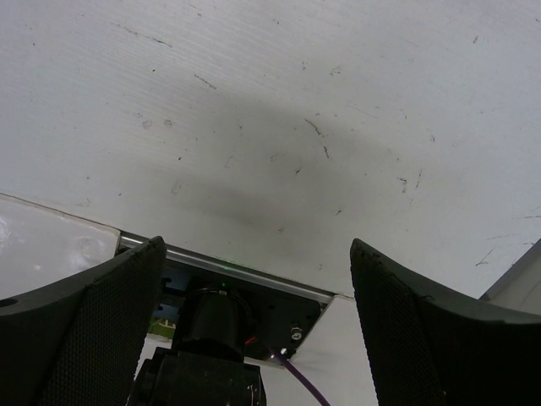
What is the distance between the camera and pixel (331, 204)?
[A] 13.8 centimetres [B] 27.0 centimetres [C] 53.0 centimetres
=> B
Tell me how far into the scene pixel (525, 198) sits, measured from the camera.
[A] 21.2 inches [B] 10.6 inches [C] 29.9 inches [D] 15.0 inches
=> B
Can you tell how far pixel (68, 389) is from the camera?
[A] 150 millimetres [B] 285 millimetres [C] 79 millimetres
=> C
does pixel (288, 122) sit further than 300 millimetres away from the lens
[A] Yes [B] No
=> B
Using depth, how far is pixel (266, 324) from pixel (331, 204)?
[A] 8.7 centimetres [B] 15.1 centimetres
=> B
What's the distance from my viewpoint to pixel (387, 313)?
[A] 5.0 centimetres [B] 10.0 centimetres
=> B
